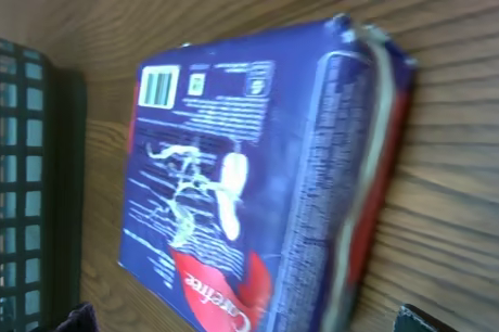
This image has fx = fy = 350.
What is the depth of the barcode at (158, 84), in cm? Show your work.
Physical size ≈ 1.9 cm
Opposite edges: (155, 106), (161, 66)
Apparent size = sqrt((161 - 155)^2 + (106 - 66)^2) = 40 px
Depth = focal length * physical size / apparent size = 350 * 1.9 / 40 = 16.6 cm
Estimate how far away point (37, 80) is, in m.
0.355
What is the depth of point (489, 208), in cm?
11.6
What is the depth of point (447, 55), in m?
0.125
